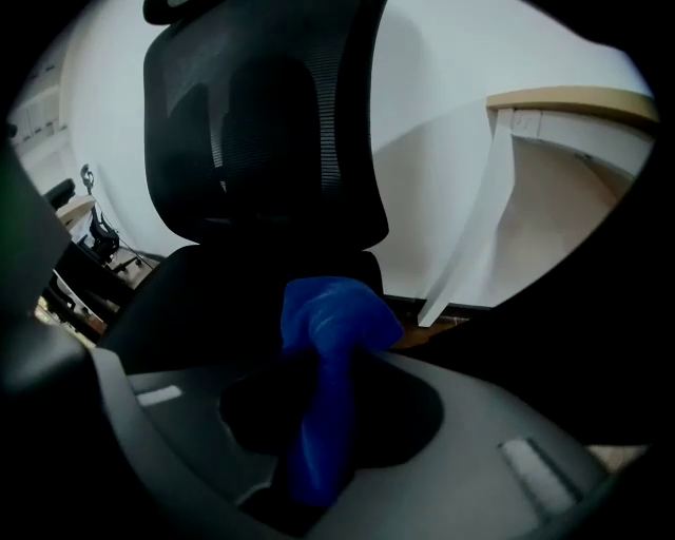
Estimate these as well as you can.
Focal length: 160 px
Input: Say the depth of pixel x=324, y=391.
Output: 8.6 cm.
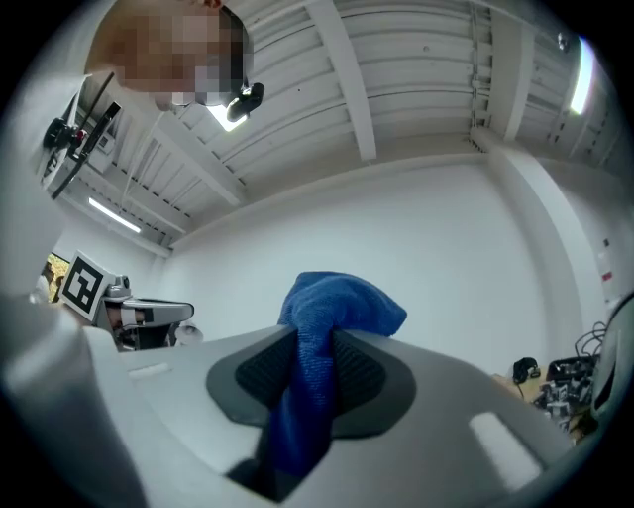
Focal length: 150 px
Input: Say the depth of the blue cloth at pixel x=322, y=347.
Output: 9.3 cm.
